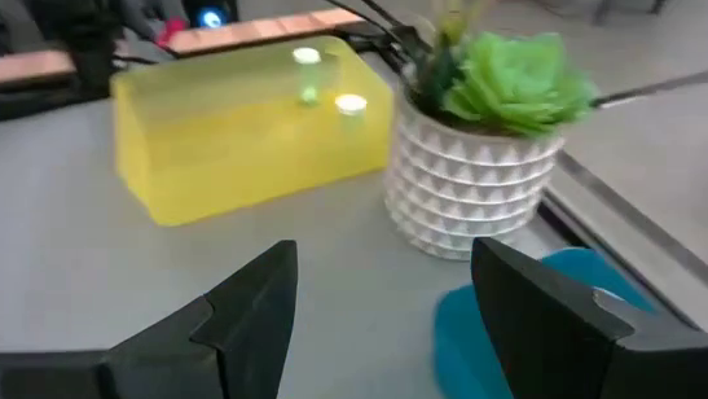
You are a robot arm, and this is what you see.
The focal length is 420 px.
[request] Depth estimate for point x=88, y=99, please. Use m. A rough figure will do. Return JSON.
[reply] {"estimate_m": 0.51}
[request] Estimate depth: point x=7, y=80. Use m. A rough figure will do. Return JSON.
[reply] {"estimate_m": 0.51}
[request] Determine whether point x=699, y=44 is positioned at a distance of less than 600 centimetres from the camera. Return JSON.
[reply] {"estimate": true}
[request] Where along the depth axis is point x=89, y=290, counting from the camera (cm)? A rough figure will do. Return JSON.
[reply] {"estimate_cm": 33}
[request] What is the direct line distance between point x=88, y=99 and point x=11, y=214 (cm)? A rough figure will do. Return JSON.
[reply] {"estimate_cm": 19}
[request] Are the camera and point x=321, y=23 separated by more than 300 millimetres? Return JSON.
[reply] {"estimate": true}
